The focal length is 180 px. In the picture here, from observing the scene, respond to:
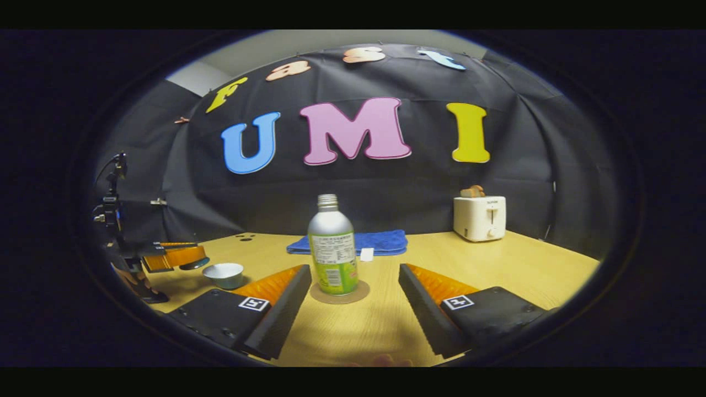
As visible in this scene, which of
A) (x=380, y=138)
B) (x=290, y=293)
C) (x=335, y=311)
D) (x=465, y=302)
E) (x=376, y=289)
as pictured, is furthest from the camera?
(x=380, y=138)

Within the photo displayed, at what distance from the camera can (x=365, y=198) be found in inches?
23.64

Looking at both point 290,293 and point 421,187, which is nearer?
point 290,293

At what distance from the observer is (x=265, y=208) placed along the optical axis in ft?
2.133

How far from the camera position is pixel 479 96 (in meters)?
0.421

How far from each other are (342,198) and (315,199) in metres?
0.100

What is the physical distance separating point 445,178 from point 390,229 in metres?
0.285

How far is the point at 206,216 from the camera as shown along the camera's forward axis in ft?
1.826

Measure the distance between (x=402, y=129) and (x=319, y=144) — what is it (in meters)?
0.296

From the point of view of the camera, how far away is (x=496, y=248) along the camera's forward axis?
0.318 m

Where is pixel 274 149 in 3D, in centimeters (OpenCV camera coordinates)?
(-30.8, -23.7, 59.6)

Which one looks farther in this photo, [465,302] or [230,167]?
[230,167]

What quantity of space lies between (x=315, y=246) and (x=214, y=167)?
72.4 centimetres

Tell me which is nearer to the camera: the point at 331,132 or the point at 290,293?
the point at 290,293

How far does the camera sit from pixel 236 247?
19.47 inches

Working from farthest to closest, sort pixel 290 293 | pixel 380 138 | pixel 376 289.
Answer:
pixel 380 138 → pixel 376 289 → pixel 290 293

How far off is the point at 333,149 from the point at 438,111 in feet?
1.336

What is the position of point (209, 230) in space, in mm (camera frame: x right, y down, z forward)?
(-645, 134, 567)

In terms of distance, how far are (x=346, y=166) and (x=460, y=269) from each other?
19.16 inches

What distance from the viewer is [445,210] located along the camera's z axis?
56.8 cm

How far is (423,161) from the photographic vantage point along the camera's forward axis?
538 millimetres

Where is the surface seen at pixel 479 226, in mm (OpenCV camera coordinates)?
(336, 71, 379)

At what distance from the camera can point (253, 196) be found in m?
0.630
